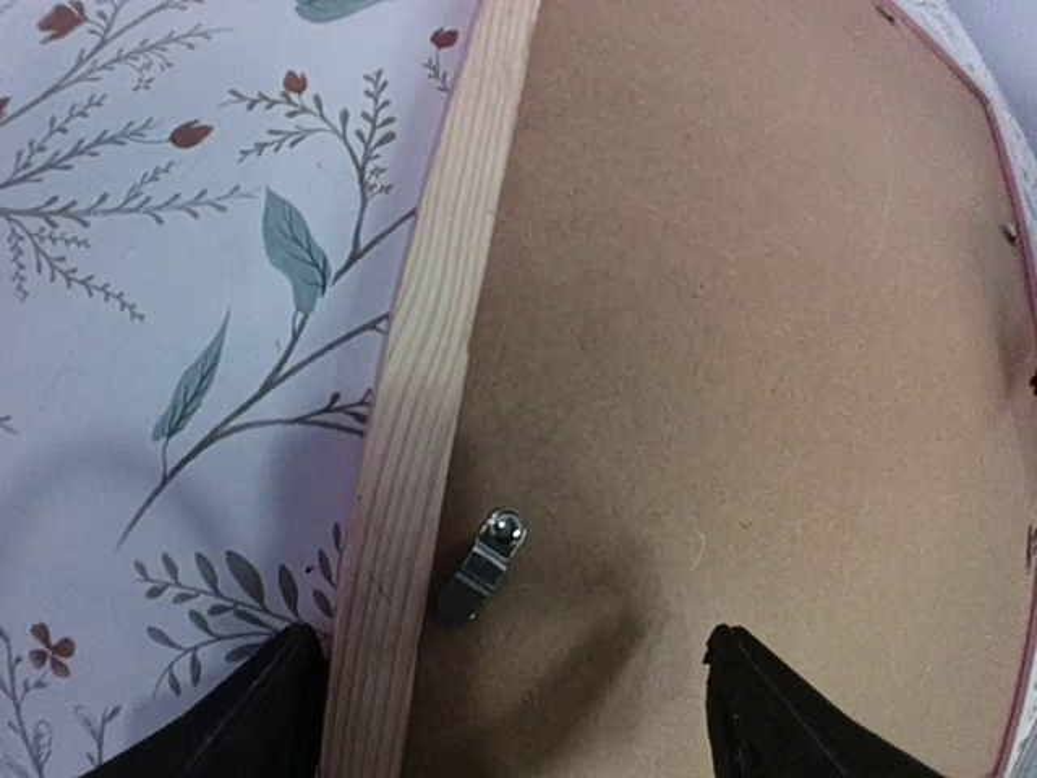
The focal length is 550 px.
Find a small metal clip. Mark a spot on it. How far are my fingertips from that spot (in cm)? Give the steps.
Where the fingertips would meet: at (515, 661), depth ≈ 9.4 cm
Small metal clip: at (482, 568), depth ≈ 9.9 cm
Ahead = object depth − fingertip depth = 9.9 − 9.4 = 0.5 cm
Right of the fingertips ≈ -0.6 cm
Down from the fingertips ≈ -1.7 cm
Straight-line distance = √(ahead² + right² + down²) = √(0.5² + (-0.6)² + (-1.7)²) = 1.9 cm
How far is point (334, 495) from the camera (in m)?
0.10
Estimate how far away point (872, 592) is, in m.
0.13
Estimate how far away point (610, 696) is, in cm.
10.4
